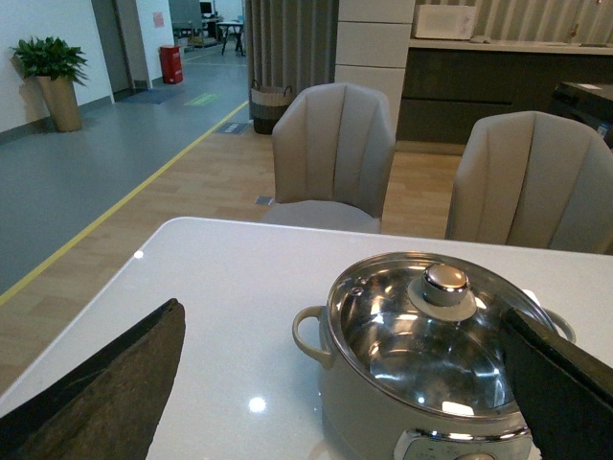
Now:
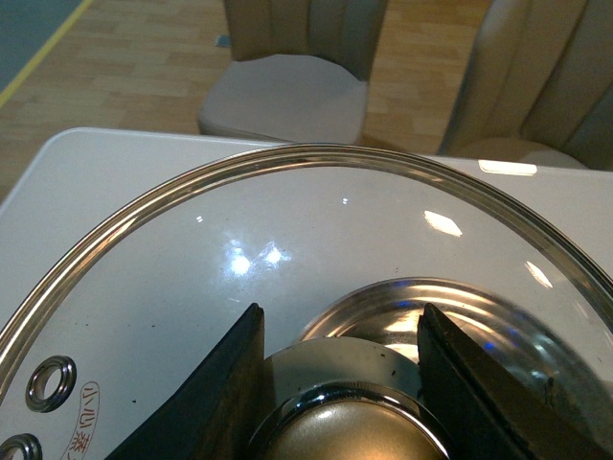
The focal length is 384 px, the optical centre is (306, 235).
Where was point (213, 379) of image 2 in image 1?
on the gripper
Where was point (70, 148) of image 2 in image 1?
[178, 226]
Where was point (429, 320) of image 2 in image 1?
on the gripper
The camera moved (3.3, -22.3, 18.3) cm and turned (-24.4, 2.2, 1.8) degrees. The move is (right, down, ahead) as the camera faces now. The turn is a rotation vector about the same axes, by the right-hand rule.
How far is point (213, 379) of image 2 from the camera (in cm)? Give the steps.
In image 1: it moves with the camera, so can't triangulate
Depth ≈ 7.1 cm
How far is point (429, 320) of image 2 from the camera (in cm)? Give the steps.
In image 1: it moves with the camera, so can't triangulate
Depth ≈ 9.0 cm
